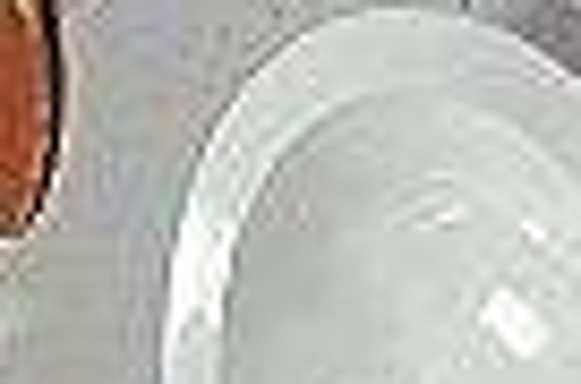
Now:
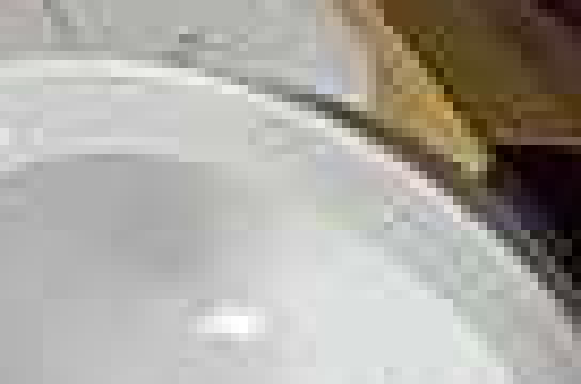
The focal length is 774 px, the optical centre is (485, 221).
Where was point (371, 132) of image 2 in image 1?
moved
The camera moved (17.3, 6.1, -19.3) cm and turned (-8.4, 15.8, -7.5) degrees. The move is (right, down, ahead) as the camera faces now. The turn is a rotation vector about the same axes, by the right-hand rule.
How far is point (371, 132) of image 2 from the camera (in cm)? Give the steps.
Match in image 1: it moved, so can't triangulate
Depth ≈ 12.1 cm
